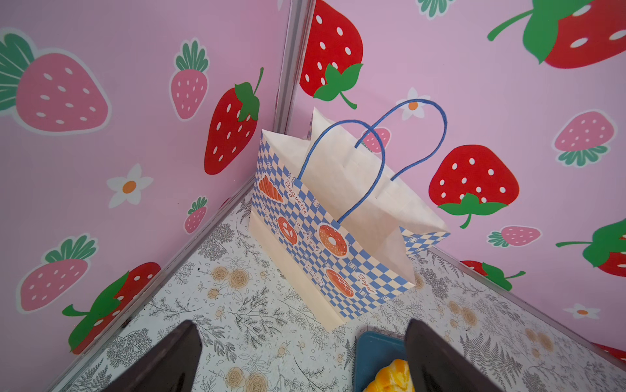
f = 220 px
> Tell me the distance from the camera to the spot at (132, 160).
Approximately 28.4 centimeters.
> distance the spot at (545, 372) and the spot at (497, 244)
27.2 centimeters
> Compare the spot at (524, 142) with the spot at (215, 59): which one is closer to the camera?
The spot at (215, 59) is in front.
> From the camera, how far is the spot at (374, 110)?
Approximately 49.5 centimeters.
> If I'm looking through this camera, how far away is the spot at (525, 126)?
38.4 centimeters.
> Find the depth of the spot at (497, 244).
The spot at (497, 244) sits about 53.9 centimeters away.
